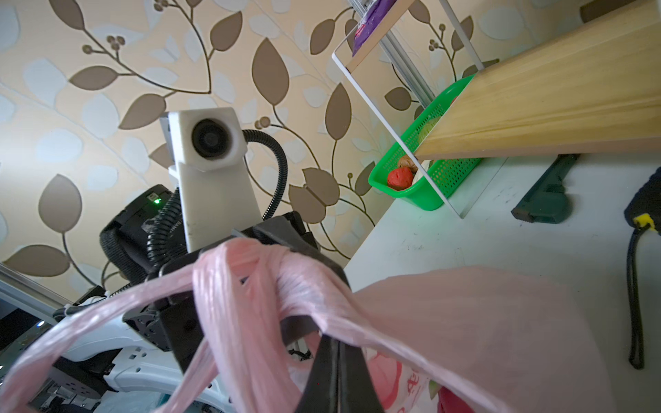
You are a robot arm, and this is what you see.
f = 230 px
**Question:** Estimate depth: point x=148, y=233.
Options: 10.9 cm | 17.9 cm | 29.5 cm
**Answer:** 17.9 cm

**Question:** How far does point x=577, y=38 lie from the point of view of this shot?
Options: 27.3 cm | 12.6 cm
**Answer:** 27.3 cm

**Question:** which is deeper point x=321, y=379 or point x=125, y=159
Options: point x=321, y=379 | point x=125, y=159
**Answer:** point x=125, y=159

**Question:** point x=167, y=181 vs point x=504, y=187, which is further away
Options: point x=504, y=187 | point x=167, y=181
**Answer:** point x=167, y=181

